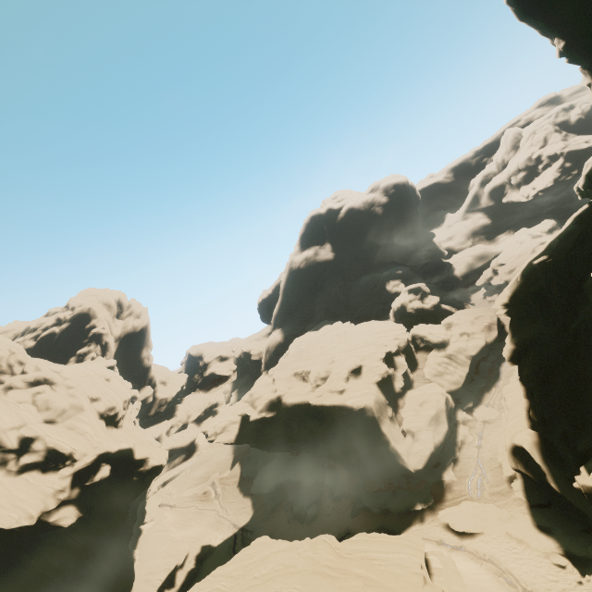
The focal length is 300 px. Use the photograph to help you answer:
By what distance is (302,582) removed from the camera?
1831cm

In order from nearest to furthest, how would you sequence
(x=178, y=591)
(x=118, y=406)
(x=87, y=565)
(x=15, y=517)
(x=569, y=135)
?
1. (x=15, y=517)
2. (x=87, y=565)
3. (x=178, y=591)
4. (x=118, y=406)
5. (x=569, y=135)

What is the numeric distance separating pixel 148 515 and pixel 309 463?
3507cm

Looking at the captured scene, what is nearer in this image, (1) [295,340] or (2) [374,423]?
(2) [374,423]

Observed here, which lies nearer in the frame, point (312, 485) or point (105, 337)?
point (312, 485)

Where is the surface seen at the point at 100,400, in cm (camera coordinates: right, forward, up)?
(-3133, 4741, -1667)

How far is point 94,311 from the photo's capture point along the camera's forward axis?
220ft

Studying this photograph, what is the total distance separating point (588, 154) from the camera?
5431 cm

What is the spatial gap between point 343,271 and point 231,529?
57.3 meters

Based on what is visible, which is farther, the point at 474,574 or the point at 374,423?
the point at 374,423

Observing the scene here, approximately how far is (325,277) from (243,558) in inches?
2309

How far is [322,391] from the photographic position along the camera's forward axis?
4188cm

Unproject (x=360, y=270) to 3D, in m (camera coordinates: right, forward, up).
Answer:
(16.55, 76.19, 6.55)

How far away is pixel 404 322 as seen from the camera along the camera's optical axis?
55438 mm

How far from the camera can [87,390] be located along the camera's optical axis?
46375 mm

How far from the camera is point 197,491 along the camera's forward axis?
200ft

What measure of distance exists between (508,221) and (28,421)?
10562cm

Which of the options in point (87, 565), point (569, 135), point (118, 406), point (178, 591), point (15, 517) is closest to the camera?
point (15, 517)

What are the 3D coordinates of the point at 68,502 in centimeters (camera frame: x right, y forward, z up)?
(-2644, 3447, -2407)

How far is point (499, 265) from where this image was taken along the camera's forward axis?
187 feet

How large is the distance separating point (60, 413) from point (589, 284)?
58.5 metres

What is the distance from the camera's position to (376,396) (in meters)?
37.7

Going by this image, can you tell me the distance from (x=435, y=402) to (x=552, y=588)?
18287 mm
